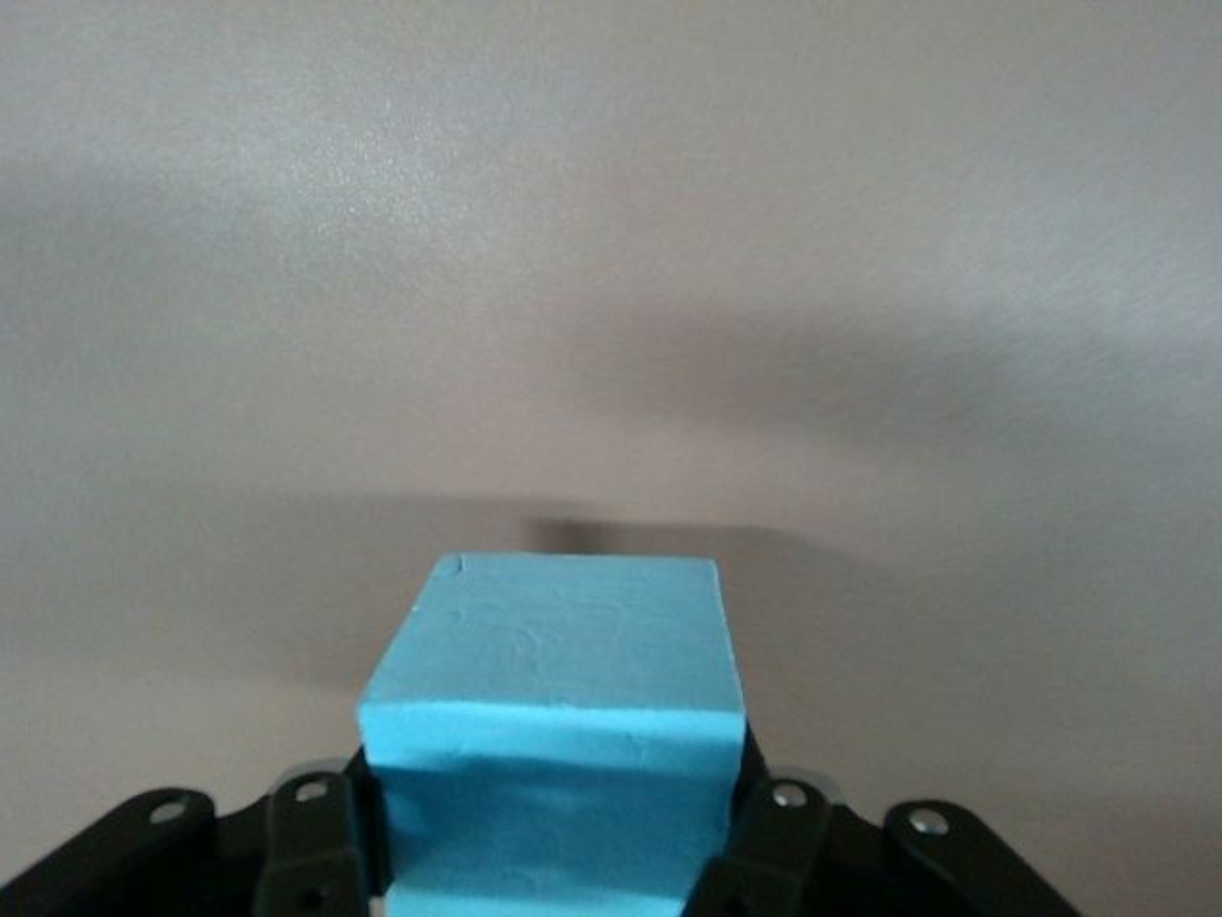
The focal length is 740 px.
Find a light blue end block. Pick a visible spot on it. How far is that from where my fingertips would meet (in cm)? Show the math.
Where the fingertips would meet: at (570, 746), depth: about 16.4 cm
Light blue end block: at (554, 721), depth: about 11.3 cm
Forward = object depth - fingertip depth = 11.3 - 16.4 = -5.1 cm
Right of the fingertips: about 0.1 cm
Down from the fingertips: about -2.3 cm
Straight-line distance = sqrt(forward^2 + right^2 + down^2) = sqrt((-5.1)^2 + 0.1^2 + (-2.3)^2) = 5.6 cm
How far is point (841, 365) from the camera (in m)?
0.199
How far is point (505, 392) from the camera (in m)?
0.203
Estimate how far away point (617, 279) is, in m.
0.195
